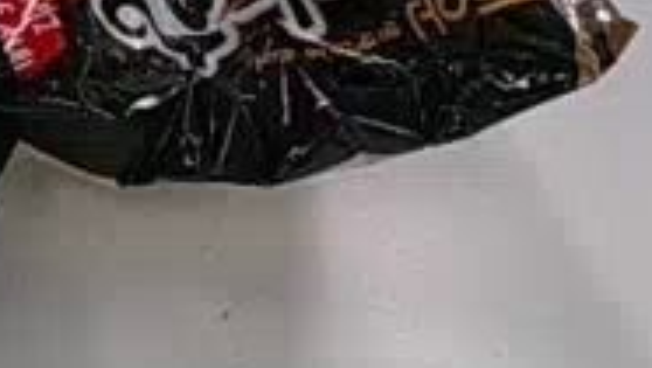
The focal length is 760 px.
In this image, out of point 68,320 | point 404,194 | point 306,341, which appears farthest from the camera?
point 404,194

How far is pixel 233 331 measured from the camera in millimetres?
211

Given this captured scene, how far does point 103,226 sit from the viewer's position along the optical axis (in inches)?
8.64

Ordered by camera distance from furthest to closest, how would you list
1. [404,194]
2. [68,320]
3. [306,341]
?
[404,194] > [306,341] > [68,320]

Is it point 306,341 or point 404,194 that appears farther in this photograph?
point 404,194

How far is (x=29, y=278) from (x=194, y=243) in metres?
0.049

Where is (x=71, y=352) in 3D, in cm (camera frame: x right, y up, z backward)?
(-6.4, -4.2, -19.0)

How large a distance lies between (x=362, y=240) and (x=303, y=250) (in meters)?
0.022

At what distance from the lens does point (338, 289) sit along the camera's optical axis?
23.4 cm

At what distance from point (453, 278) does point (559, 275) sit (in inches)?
1.67

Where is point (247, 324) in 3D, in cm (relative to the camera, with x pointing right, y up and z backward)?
(-2.2, -3.8, -21.4)

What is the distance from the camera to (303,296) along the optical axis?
8.97 inches

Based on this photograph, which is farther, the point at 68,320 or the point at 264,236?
the point at 264,236

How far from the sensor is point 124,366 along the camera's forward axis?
193 mm

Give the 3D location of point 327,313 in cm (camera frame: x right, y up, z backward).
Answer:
(0.0, -3.7, -22.6)

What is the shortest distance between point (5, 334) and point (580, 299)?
0.598ft

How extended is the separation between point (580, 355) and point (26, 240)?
170 millimetres

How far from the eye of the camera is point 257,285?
225 mm

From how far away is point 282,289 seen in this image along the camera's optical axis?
226 millimetres

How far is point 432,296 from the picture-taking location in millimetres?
246

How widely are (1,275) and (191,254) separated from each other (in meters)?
0.053

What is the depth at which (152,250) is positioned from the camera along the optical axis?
220 millimetres
